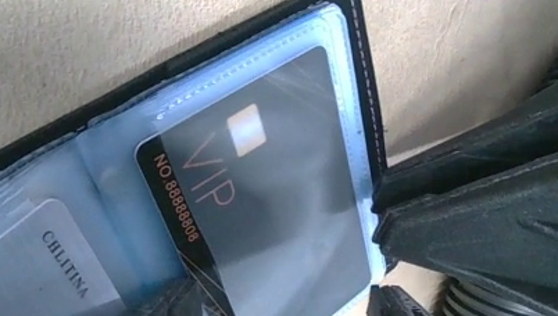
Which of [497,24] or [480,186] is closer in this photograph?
[480,186]

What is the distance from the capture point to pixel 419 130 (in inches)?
8.12

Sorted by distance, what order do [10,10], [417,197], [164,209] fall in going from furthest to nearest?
[417,197] > [164,209] > [10,10]

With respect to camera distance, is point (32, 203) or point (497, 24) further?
point (497, 24)

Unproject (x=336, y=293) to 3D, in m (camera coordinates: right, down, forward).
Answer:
(0.018, 0.043, 0.186)

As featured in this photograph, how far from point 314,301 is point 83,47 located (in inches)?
3.96

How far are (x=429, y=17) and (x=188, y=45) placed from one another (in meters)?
0.090

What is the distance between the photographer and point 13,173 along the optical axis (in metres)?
0.114

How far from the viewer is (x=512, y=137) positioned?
0.159 meters

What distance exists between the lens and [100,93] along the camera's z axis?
0.127 m

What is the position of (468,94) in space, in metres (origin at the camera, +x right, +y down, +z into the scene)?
(0.070, -0.023, 0.220)

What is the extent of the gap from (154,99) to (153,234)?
3.1 centimetres

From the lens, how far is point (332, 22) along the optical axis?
6.06 inches

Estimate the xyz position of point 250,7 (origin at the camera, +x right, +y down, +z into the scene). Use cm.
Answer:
(-0.7, -3.6, 14.5)

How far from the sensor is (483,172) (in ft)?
0.539

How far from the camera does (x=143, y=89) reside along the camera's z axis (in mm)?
131

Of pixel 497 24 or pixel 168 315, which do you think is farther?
pixel 497 24

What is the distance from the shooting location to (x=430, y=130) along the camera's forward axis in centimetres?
21.1

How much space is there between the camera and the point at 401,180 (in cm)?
17.0

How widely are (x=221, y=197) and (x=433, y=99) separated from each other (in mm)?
96

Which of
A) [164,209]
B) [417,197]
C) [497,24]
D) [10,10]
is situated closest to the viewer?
[10,10]

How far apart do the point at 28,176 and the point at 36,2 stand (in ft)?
0.106

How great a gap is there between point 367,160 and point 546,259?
5.7cm
